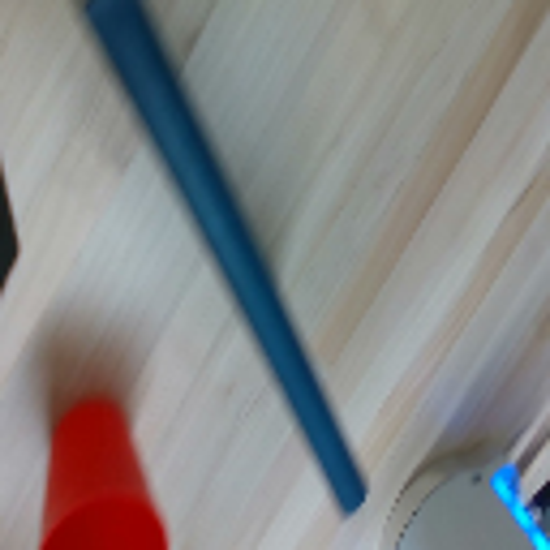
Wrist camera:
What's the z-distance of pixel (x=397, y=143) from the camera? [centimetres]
Approximately 38.9 cm.
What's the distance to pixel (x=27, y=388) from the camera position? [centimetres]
Around 34.6 cm.
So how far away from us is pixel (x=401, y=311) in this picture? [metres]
Depth: 0.442 m.
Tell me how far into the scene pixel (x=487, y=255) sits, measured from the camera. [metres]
Around 0.457 m.
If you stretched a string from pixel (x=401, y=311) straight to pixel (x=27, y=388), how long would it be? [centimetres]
It comes to 28.4 cm.
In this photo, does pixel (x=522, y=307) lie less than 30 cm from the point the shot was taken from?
Nope
